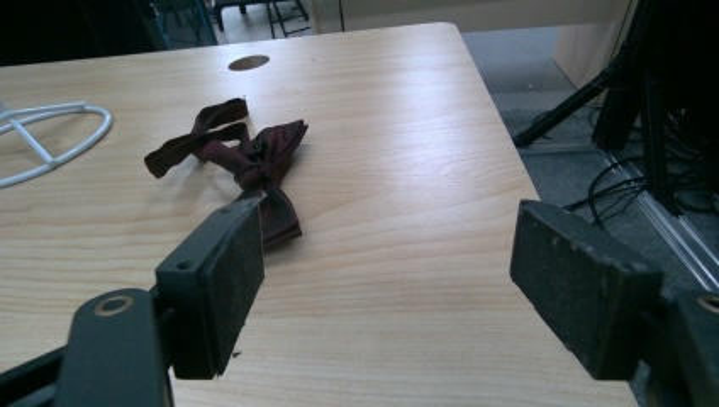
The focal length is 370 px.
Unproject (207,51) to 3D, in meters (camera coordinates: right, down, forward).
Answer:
(-0.200, -0.204, 0.488)

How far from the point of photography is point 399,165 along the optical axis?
24.2cm

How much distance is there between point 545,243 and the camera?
8.7cm

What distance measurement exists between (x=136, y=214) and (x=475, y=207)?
0.210 m

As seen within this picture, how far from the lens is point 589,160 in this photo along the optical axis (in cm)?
141.1

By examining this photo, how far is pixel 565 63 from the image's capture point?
1.865 metres

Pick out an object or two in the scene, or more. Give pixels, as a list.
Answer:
- bow tie [246, 156]

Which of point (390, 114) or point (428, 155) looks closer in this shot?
point (428, 155)

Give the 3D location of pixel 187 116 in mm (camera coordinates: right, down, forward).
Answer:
(-158, -82, 340)

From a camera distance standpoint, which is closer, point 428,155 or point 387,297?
point 387,297

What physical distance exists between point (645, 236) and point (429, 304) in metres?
1.233

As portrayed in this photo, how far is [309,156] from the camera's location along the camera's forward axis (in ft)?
0.859

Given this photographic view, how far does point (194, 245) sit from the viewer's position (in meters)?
0.077

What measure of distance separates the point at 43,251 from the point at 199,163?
106 mm

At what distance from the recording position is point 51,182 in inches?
10.93

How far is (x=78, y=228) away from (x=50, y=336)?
0.084 metres

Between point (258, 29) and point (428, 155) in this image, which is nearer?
point (428, 155)

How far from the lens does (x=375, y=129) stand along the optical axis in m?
0.280
